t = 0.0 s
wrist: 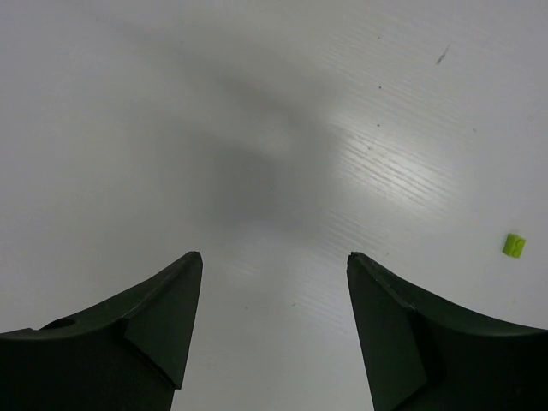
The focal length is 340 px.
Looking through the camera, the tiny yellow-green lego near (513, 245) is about 259 mm away.
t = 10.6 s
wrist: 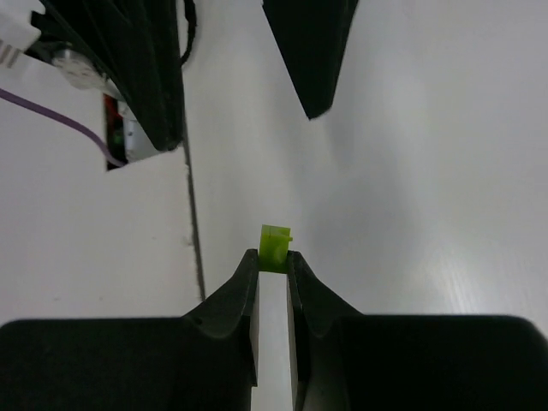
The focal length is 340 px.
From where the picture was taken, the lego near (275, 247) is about 138 mm away.
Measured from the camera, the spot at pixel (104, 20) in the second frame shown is 103 mm away.
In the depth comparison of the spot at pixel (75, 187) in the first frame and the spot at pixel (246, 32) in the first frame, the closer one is the spot at pixel (246, 32) in the first frame.
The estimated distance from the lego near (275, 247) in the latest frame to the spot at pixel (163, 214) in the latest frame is 325 mm.
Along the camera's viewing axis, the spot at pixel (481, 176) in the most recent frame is 312 mm out.
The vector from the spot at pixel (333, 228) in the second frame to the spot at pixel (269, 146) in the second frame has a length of 121 mm.
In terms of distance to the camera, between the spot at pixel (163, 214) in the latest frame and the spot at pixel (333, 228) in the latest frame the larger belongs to the spot at pixel (163, 214) in the latest frame.
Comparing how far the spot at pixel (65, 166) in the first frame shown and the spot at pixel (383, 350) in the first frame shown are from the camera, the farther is the spot at pixel (65, 166) in the first frame shown.
